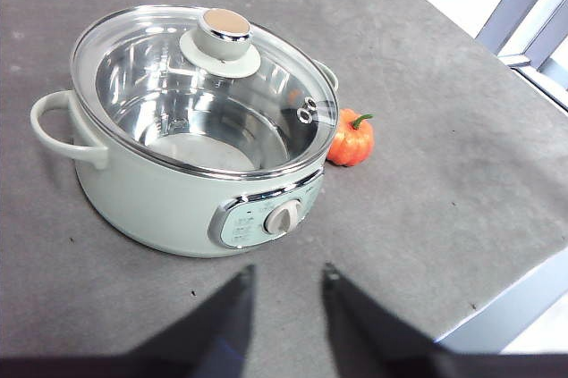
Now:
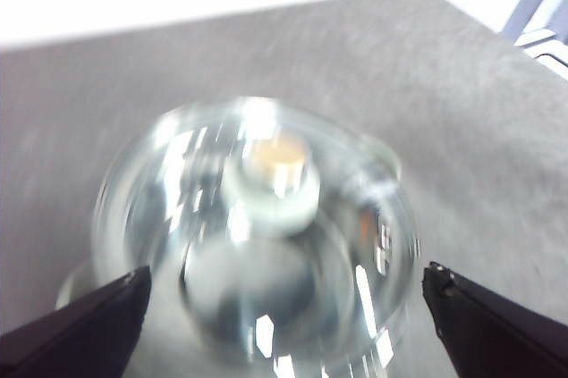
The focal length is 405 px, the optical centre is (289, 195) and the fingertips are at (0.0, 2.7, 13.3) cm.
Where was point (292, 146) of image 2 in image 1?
[238, 19]
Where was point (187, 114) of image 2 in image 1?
[158, 7]
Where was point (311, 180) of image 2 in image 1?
[251, 53]
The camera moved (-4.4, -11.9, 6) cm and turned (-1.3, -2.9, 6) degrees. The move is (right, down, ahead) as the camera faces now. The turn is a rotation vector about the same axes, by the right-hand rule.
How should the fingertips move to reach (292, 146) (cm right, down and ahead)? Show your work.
In image 1: (238, 19)
Lens distortion: small
Without the rotation = (238, 19) rotated by (1.3, 2.9, -6) degrees = (240, 14)
Parallax in y = 14 − 146 = -132 px
Pixels from centre = 14 − 195 = -181 px
Depth = (focal length × move down − pixels from centre × move ahead) / parallax = (405 × (-11.9) − (-181) × 6) / (-132) = (-4819.5 − (-1086)) / (-132) = -3733.5 / (-132) = 28.3 cm
Right of the camera = (x − centre x) × depth / focal length = (292 − 289) × 28.3 / 405 = 0.2 cm
Down from the camera = (y − centre y) × depth / focal length = (146 − 195) × 28.3 / 405 = -3.4 cm
From the fingertips = (right, down, depth) − fingertips = (0.2, -3.4, 28.3) − (0.0, 2.7, 13.3) = (0.2, -6.1, 15.0) cm
Between the fingers? no
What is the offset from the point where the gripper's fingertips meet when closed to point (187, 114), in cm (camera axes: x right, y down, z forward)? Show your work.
In image 1: (158, 7)
Lens distortion: small
Without the rotation = (158, 7) rotated by (1.3, 2.9, -6) degrees = (160, 13)
Parallax in y = 13 − 114 = -101 px
Pixels from centre = 13 − 195 = -182 px
Depth = (focal length × move down − pixels from centre × move ahead) / parallax = (405 × (-11.9) − (-182) × 6) / (-101) = (-4819.5 − (-1092)) / (-101) = -3727.5 / (-101) = 36.9 cm
Right of the camera = (x − centre x) × depth / focal length = (187 − 289) × 36.9 / 405 = -9.3 cm
Down from the camera = (y − centre y) × depth / focal length = (114 − 195) × 36.9 / 405 = -7.4 cm
From the fingertips = (right, down, depth) − fingertips = (-9.3, -7.4, 36.9) − (0.0, 2.7, 13.3) = (-9.3, -10.1, 23.6) cm
Between the fingers? no
